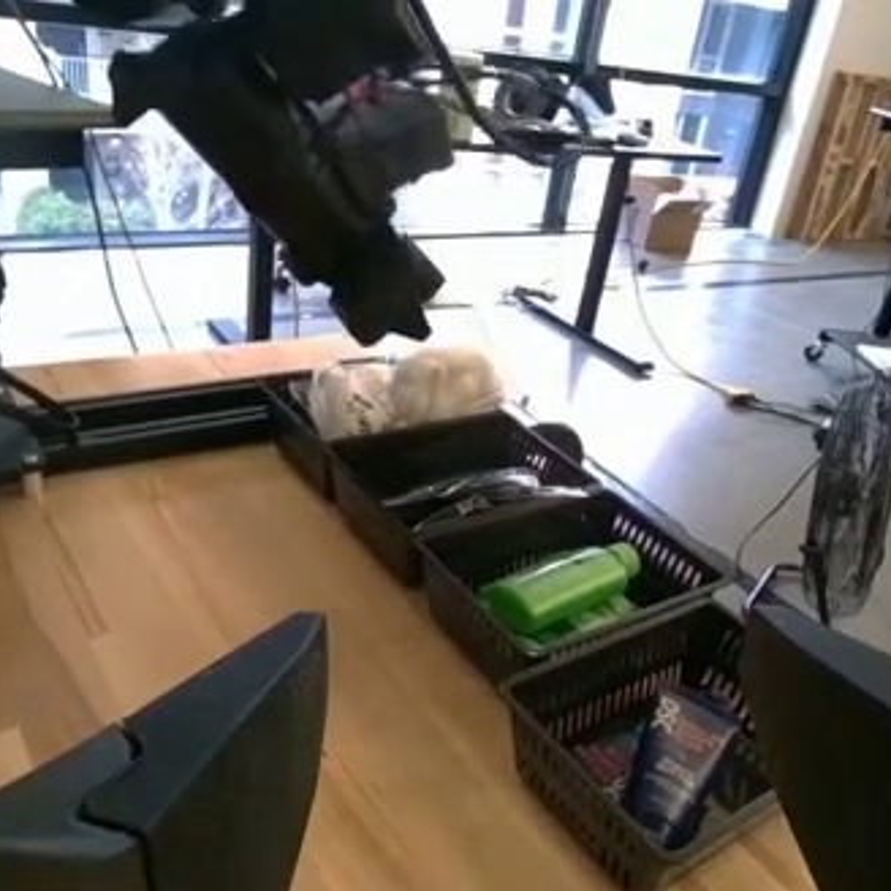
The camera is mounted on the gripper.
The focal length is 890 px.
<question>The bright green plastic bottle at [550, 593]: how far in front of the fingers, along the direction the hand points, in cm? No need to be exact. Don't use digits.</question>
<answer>Thirty-four centimetres.</answer>
